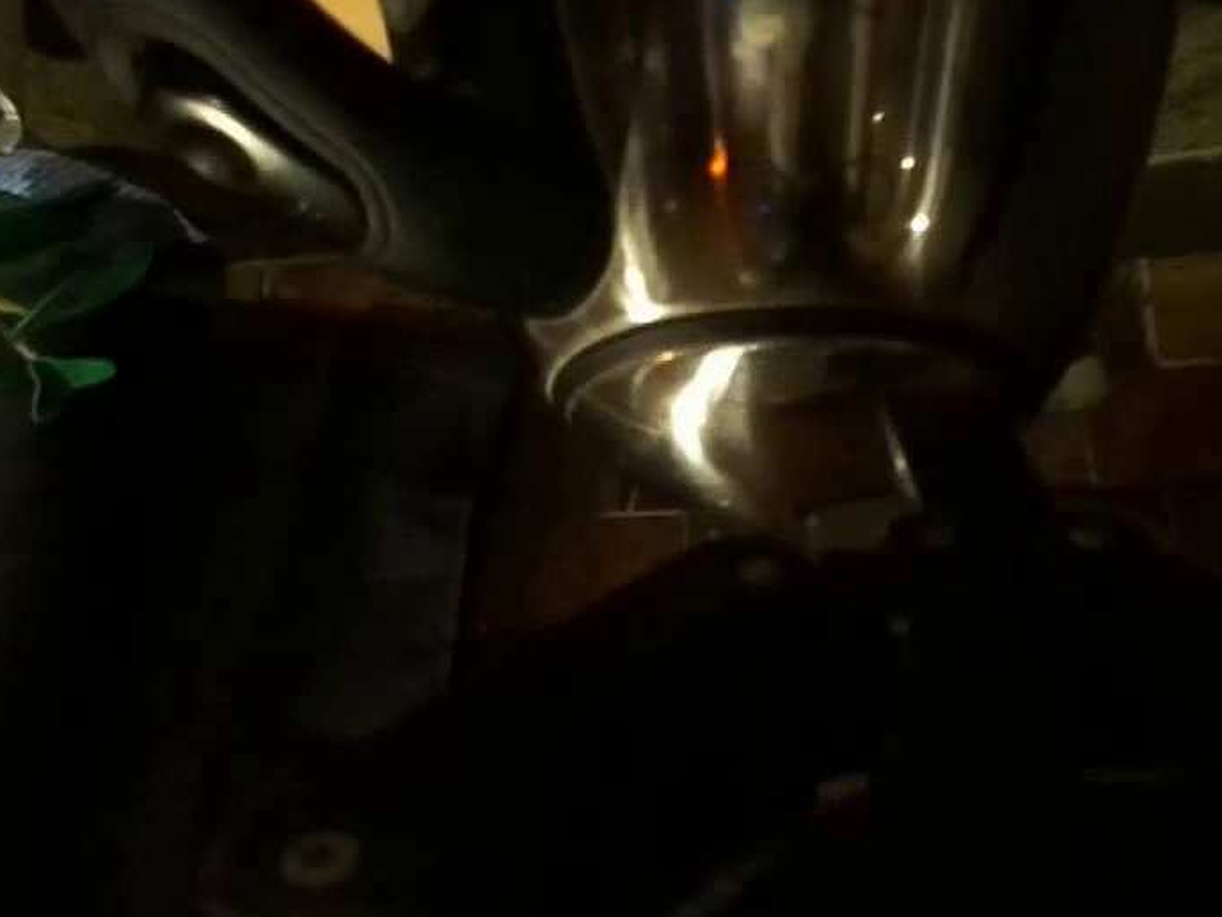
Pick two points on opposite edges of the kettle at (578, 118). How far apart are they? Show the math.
True size ≈ 16.0 cm
Endpoints: (141, 118), (1151, 118)
Apparent size = 1151 - 141 = 1010 px
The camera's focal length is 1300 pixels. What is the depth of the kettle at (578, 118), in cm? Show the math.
Distance = focal length × true size / apparent size = 1300 × 16.0 / 1010 = 20.6 cm
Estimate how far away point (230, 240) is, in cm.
65.7
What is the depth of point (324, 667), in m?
0.574
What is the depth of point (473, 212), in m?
0.181
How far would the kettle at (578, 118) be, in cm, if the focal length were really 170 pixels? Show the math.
Distance = focal length × true size / apparent size = 170 × 16.0 / 1010 = 2.7 cm
